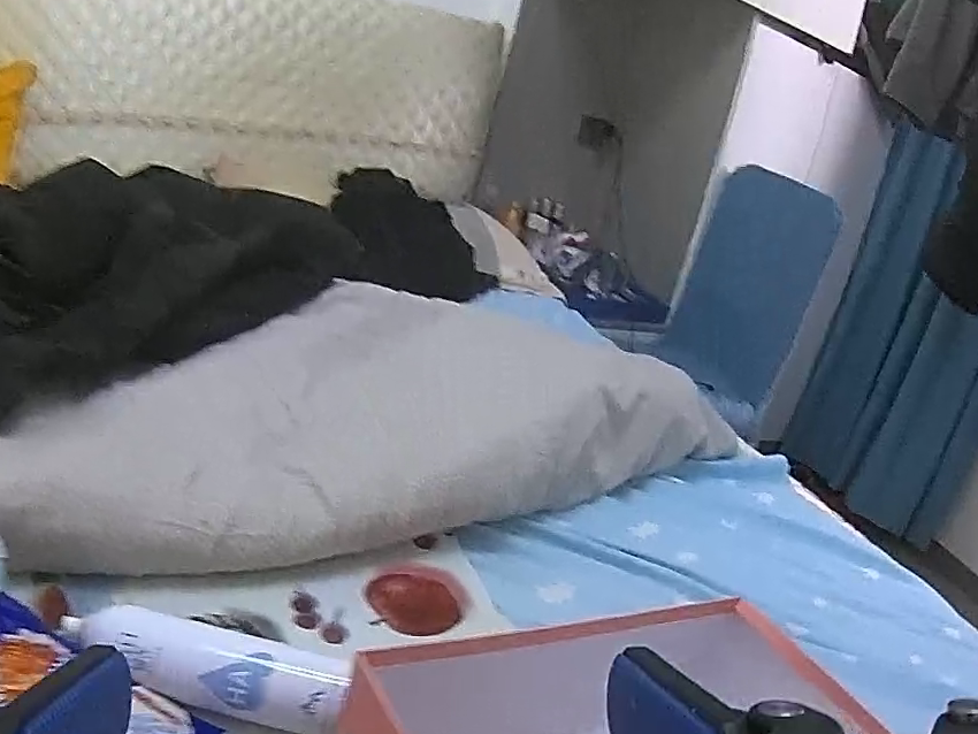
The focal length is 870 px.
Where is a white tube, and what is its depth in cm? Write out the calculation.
Location: (197, 663)
Edges: (191, 705), (211, 626)
Apparent span = √((211 − 191)² + (705 − 626)²) = 81 px
Actual span ≈ 5.6 cm
Depth = focal length × actual span / apparent span = 870 × 5.6 / 81 = 60.1 cm
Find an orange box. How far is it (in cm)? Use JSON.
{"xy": [433, 720], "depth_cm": 55.1}
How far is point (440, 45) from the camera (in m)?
1.945
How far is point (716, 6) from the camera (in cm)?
180.6
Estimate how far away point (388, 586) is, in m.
0.751
